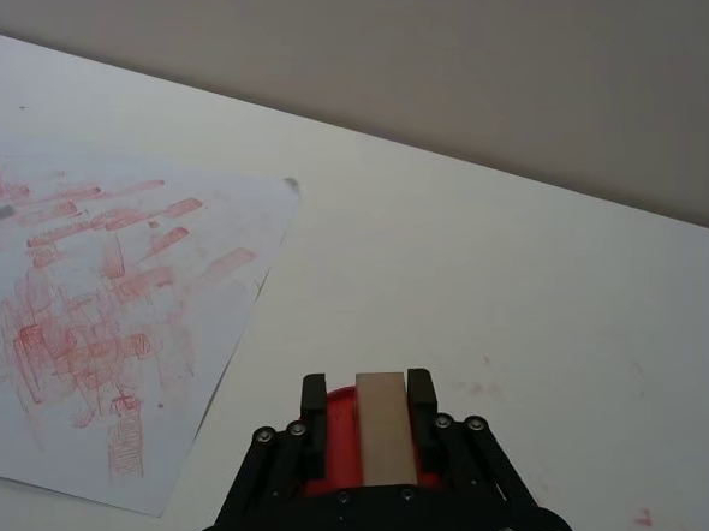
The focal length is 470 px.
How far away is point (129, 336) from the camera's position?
228 mm

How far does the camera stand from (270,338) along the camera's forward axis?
235 mm

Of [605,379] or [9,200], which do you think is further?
[9,200]

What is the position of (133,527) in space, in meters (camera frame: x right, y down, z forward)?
(-0.081, 0.097, 0.172)

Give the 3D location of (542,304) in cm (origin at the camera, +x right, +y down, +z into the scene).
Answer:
(10.6, 2.2, 26.5)

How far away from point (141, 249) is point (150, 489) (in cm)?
13.6

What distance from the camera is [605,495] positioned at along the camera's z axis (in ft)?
0.64

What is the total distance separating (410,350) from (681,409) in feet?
0.43

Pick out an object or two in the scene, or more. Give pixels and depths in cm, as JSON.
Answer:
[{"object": "stamp", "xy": [382, 429], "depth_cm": 14.6}]

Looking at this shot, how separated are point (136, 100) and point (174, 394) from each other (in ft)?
0.87

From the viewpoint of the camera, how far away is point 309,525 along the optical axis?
10.1cm

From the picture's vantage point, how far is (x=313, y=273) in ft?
0.88

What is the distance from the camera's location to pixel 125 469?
0.610 ft

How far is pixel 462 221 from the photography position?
12.09 inches

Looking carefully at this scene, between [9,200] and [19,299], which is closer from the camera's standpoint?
[19,299]

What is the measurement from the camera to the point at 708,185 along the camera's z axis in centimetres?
31.3

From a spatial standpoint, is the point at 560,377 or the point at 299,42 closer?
the point at 560,377

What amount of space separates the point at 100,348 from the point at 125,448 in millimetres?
54
